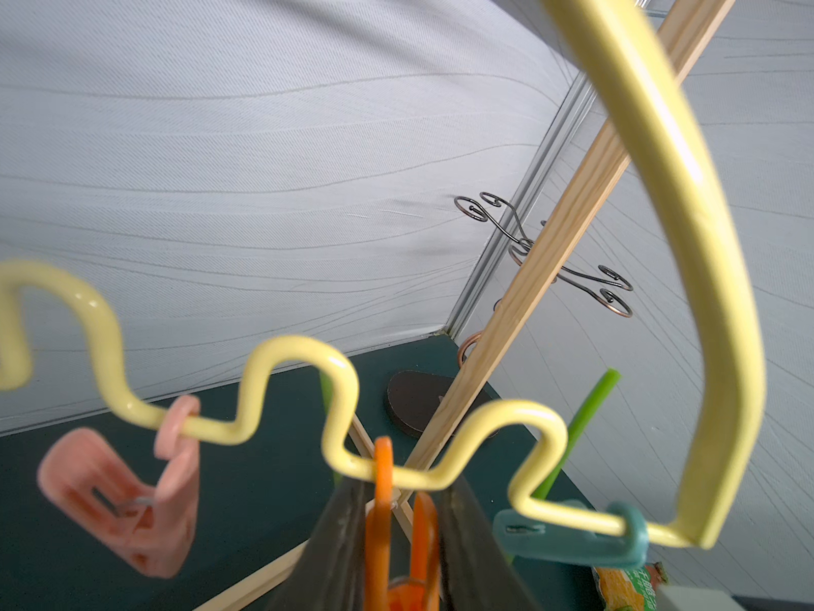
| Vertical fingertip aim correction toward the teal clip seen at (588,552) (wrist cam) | down |
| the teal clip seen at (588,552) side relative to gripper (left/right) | right |
